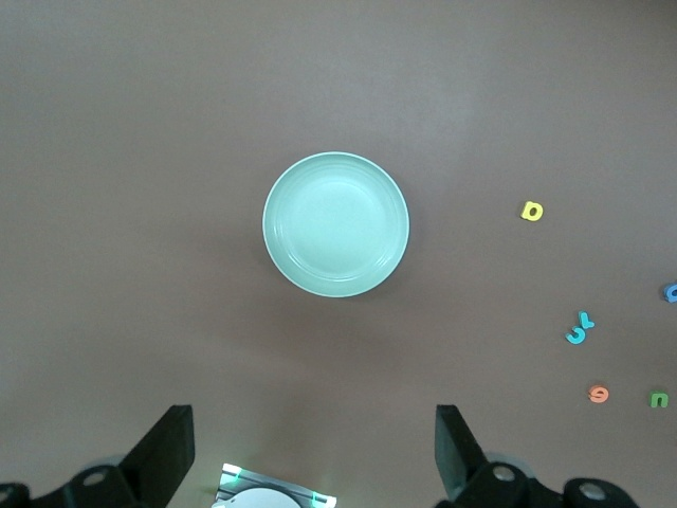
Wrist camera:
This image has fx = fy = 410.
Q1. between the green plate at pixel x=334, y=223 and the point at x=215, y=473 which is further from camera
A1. point at x=215, y=473

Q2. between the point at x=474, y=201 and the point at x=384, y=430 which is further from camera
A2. point at x=384, y=430

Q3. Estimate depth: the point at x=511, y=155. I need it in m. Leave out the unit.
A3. 0.544

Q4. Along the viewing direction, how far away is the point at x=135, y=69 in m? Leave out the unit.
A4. 0.545

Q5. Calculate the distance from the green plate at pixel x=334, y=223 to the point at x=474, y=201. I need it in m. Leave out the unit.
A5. 0.194

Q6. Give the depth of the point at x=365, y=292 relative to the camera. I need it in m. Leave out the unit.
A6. 0.598

